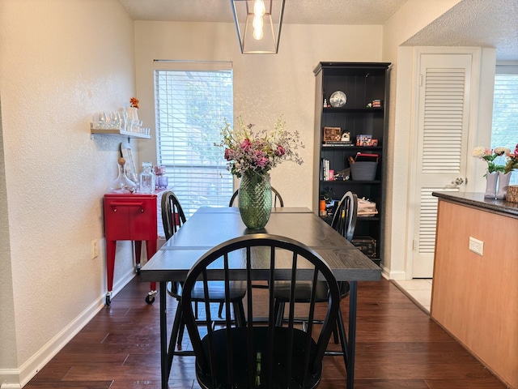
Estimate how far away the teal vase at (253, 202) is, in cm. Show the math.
Edge pixels: (255, 174), (256, 230)
Real size ≈ 29.6 cm
Size in pixels = √((256 − 255)² + (230 − 174)²) = 56 px
Focal length ≈ 330 px
Distance = focal length × real size / size in pixels = 330 × 29.6 / 56 = 174.4 cm
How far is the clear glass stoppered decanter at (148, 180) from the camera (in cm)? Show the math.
Edge pixels: (147, 162), (147, 193)
Real size ≈ 26.7 cm
Size in pixels = 193 − 162 = 31 px
Distance = focal length × real size / size in pixels = 330 × 26.7 / 31 = 284.2 cm
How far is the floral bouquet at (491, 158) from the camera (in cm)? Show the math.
Edge pixels: (472, 152), (509, 152)
Real size ≈ 23.4 cm
Size in pixels = 509 − 472 = 37 px
Distance = focal length × real size / size in pixels = 330 × 23.4 / 37 = 208.7 cm
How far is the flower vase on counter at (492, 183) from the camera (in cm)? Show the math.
Edge pixels: (492, 172), (490, 198)
Real size ≈ 16.6 cm
Size in pixels = √((492 − 490)² + (198 − 172)²) = 26 px
Distance = focal length × real size / size in pixels = 330 × 16.6 / 26 = 210.7 cm
